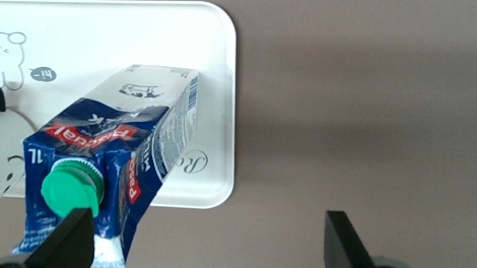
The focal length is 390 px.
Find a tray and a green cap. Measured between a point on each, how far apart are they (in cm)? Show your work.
Tray: at (55, 48), depth ≈ 40.1 cm
Green cap: at (72, 185), depth ≈ 20.7 cm
Difference across the image ≈ 13.3 cm
Depth difference = 40.1 - 20.7 = 19.4 cm
Straight-line distance = sqrt(difference across the image^2 + depth difference^2) = sqrt(13.3^2 + 19.4^2) = 23.5 cm
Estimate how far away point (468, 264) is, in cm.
43.2
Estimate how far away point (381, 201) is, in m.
0.42
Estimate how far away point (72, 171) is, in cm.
21.0
